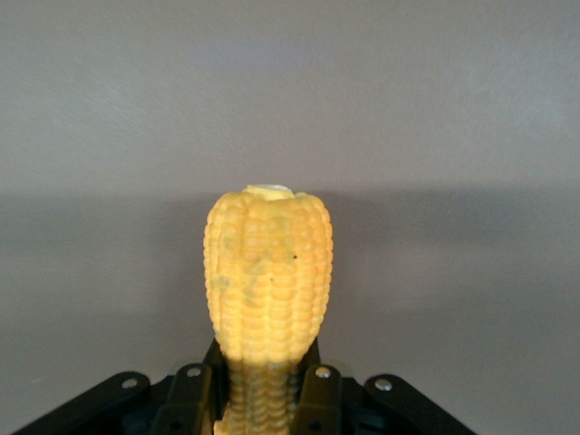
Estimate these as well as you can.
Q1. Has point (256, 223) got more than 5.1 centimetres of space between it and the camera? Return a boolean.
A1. True

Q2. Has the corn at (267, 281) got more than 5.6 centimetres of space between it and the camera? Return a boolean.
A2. True

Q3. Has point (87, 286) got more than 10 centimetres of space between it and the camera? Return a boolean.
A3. True

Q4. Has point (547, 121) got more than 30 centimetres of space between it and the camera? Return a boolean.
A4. False

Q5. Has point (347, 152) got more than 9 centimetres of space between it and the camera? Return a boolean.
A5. True

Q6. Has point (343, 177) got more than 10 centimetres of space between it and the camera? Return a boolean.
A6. True

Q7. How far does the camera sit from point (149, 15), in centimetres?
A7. 16.0 centimetres

